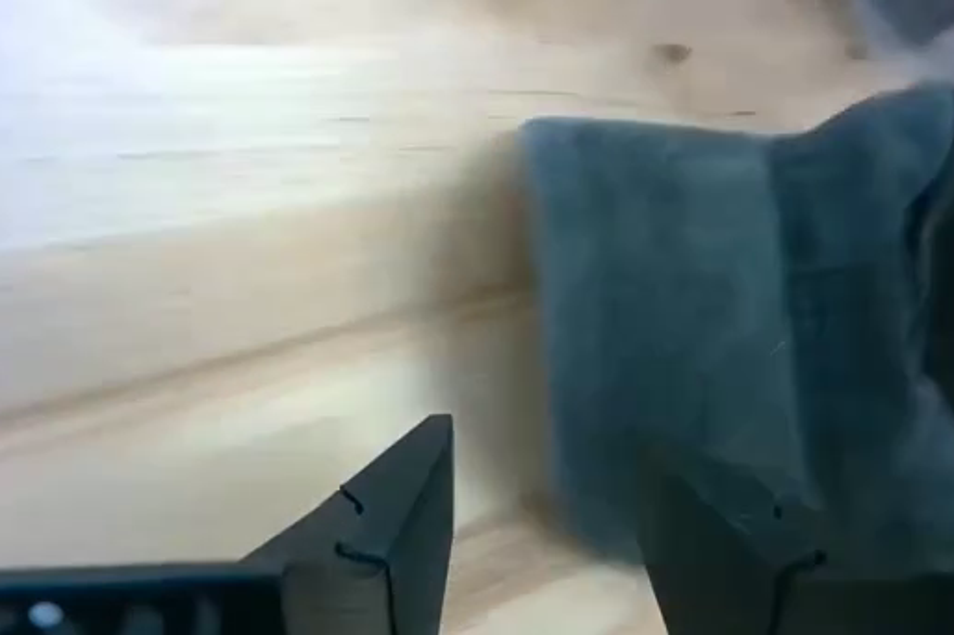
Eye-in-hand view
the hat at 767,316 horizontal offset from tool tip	Right: 76 mm.
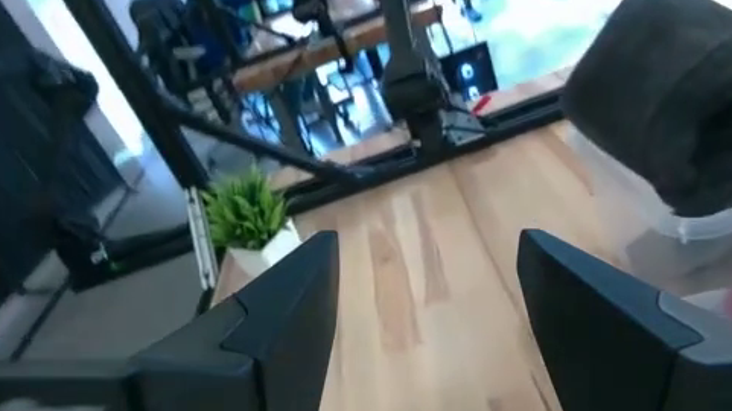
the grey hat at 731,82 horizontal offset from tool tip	Right: 242 mm.
